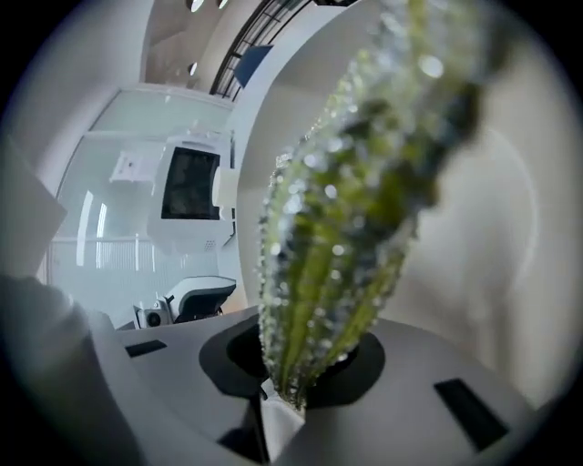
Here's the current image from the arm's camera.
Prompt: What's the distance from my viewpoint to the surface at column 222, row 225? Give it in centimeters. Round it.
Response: 39 cm.

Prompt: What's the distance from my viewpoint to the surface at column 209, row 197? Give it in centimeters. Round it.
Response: 37 cm.

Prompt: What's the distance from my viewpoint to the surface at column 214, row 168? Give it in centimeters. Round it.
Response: 41 cm.

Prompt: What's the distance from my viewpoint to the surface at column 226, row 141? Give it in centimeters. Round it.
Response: 46 cm.

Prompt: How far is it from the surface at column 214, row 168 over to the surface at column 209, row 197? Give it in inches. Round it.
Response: 5 in.

